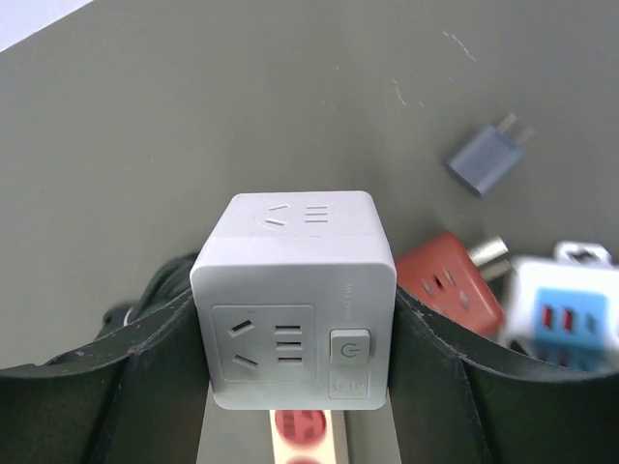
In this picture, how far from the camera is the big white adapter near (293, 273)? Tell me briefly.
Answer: Roughly 10.4 centimetres from the viewpoint.
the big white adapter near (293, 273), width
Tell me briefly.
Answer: I'd say 5.8 centimetres.
